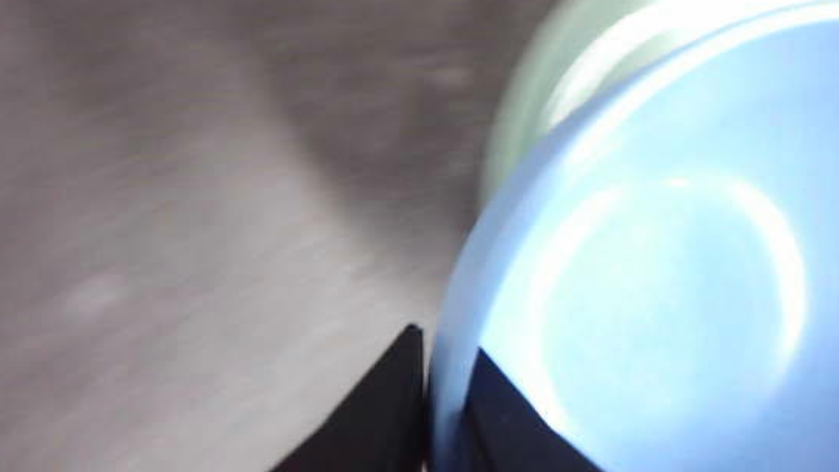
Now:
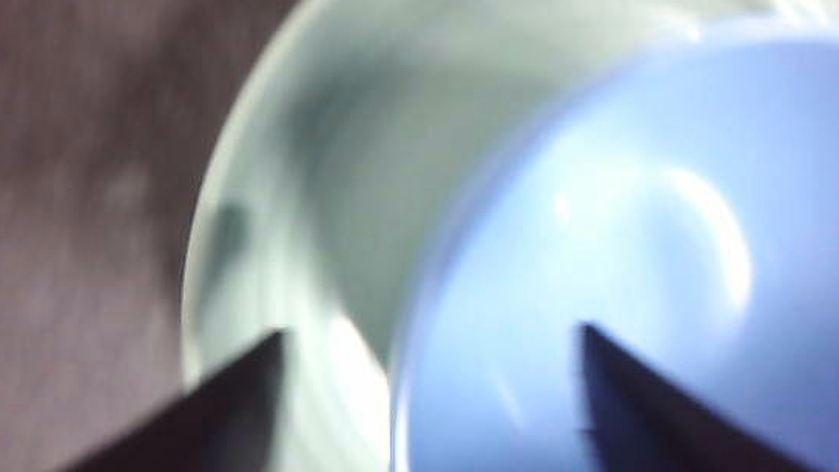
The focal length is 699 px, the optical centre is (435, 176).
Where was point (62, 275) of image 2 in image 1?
[405, 121]
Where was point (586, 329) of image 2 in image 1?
on the gripper
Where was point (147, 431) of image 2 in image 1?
on the gripper
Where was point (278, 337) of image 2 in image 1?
on the gripper
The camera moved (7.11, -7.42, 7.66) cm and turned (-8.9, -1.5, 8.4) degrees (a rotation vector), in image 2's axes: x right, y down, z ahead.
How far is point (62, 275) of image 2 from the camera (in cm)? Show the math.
Match in image 1: (405, 121)
Lens distortion: small
Without the rotation = (405, 121) rotated by (8.9, 1.5, -8.4) degrees = (407, 14)
Shift in x = 407 - 62 = 345 px
Pixels from centre = 407 - 435 = -28 px
Depth = (focal length × move right - pixels from centre × move ahead) / shift = (699 × 7.11 - (-28) × 7.66) / 345 = (4969.89 - (-214.48)) / 345 = 5184.37 / 345 = 15.0 cm
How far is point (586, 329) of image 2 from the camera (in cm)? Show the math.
Match in image 1: it moves with the camera, so can't triangulate
Estimated depth ≈ 11.9 cm
